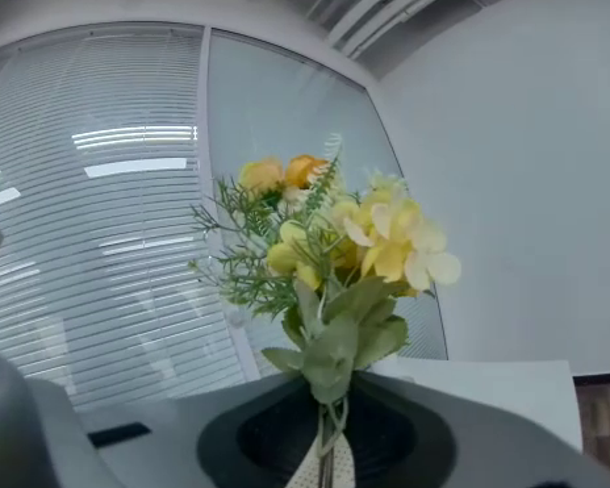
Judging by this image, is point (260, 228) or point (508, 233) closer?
point (260, 228)

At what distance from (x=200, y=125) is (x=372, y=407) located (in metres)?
0.745

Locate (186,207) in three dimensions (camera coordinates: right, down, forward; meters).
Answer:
(-0.315, -0.103, 0.506)

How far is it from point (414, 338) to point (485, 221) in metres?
0.803

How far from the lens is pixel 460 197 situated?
967 mm

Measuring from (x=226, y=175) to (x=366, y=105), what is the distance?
1.149 meters

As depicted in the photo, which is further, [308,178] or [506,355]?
[506,355]

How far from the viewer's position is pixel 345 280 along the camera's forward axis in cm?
9.8

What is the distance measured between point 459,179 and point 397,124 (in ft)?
1.883

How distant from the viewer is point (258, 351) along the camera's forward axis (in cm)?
47.1

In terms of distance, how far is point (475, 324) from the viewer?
34.05 inches

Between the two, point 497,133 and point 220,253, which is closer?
point 220,253

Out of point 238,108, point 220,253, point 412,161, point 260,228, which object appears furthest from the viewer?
point 412,161

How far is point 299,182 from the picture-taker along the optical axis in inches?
5.49

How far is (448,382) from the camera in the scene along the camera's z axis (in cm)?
35.5

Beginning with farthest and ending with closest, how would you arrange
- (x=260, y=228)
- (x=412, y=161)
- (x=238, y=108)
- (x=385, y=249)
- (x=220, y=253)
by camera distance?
(x=412, y=161)
(x=238, y=108)
(x=220, y=253)
(x=260, y=228)
(x=385, y=249)

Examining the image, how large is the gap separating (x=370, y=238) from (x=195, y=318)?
0.490 metres

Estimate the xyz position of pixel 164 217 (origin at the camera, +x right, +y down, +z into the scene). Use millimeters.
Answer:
(-356, -75, 472)

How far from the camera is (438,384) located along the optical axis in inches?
14.33

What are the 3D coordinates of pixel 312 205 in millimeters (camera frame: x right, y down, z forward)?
(4, -24, 124)

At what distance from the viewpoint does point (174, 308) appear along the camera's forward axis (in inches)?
16.65

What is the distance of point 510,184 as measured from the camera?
2.531 feet

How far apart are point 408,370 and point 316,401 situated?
61.0 cm
